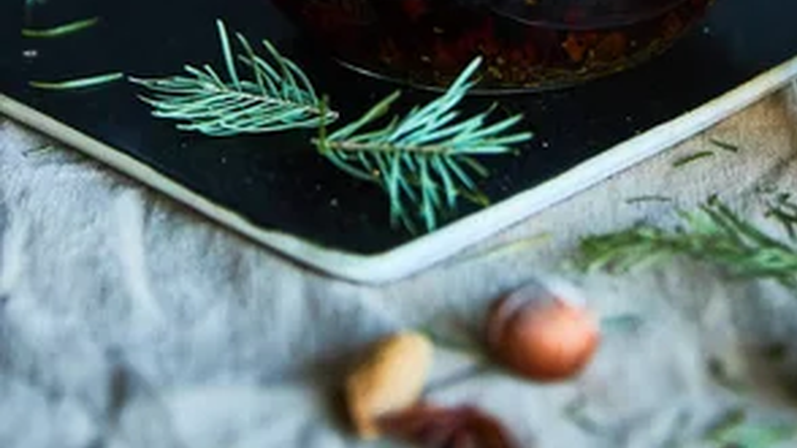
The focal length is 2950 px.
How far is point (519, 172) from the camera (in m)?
0.652
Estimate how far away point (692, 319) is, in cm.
61.0
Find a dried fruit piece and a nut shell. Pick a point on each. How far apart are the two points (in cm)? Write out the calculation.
Dried fruit piece: pixel (454, 433), depth ≈ 57.2 cm
Nut shell: pixel (386, 381), depth ≈ 57.9 cm
Difference across the image ≈ 1.6 cm
Depth difference = 57.9 − 57.2 = 0.7 cm
Straight-line distance = √(difference across the image² + depth difference²) = √(1.6² + 0.7²) = 1.7 cm
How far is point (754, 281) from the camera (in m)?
0.620
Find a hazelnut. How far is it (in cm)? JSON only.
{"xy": [540, 332], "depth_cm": 58.9}
